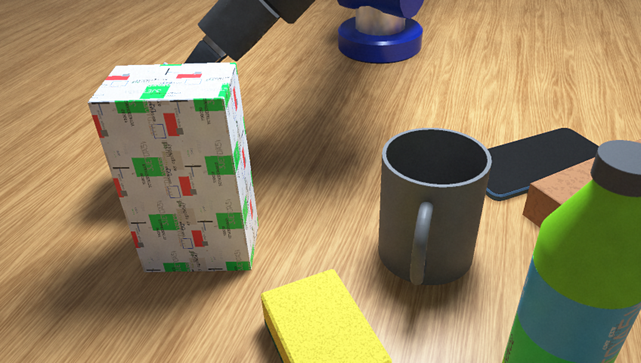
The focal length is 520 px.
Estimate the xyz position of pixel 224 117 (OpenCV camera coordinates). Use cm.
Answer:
(-6.7, -4.4, 36.3)

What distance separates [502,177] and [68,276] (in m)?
0.42

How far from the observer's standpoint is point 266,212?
515mm

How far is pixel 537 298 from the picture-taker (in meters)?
0.30

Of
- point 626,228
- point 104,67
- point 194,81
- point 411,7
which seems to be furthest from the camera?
point 104,67

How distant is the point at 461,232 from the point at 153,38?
0.71 metres

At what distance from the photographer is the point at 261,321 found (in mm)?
408

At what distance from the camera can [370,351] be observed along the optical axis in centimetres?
34.3

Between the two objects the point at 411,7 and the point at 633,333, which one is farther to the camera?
the point at 411,7

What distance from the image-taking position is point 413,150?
44.7 centimetres

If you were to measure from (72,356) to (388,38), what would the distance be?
59.7cm

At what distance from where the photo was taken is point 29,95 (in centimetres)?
74.6

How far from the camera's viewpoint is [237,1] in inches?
16.16

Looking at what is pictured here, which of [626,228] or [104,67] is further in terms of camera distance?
[104,67]

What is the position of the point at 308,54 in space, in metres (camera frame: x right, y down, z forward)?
(-0.019, -0.201, 0.830)

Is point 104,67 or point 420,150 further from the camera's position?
point 104,67

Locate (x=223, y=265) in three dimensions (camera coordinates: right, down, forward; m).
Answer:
(-0.084, 0.073, 0.449)

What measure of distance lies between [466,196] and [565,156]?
0.24m

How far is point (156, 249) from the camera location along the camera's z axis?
438 millimetres

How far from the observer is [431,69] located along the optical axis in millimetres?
769

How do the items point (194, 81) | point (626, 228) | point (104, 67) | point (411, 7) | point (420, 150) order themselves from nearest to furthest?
point (626, 228), point (194, 81), point (420, 150), point (411, 7), point (104, 67)

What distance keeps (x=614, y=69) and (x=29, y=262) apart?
77.5 cm

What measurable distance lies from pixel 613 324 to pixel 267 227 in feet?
1.00
